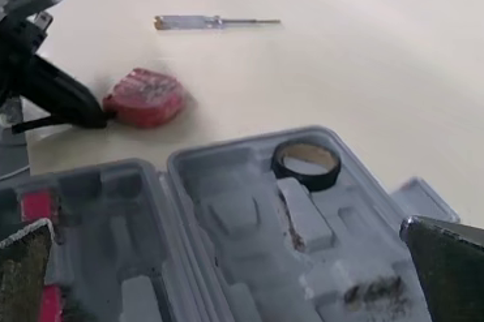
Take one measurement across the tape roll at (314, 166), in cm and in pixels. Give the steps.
Actual size ~ 4.4 cm
Opposite edges: (274, 151), (337, 176)
Size in the image = sqrt((337 - 274)**2 + (176 - 151)**2) = 68 px
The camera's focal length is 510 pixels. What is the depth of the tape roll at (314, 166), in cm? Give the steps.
Depth = focal length * actual size / size in the image = 510 * 4.4 / 68 = 33.0 cm
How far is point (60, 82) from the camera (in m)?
0.378
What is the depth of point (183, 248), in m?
0.283
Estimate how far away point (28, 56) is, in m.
0.358
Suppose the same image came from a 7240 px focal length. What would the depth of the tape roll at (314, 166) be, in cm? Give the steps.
Depth = focal length * actual size / size in the image = 7240 * 4.4 / 68 = 468.5 cm
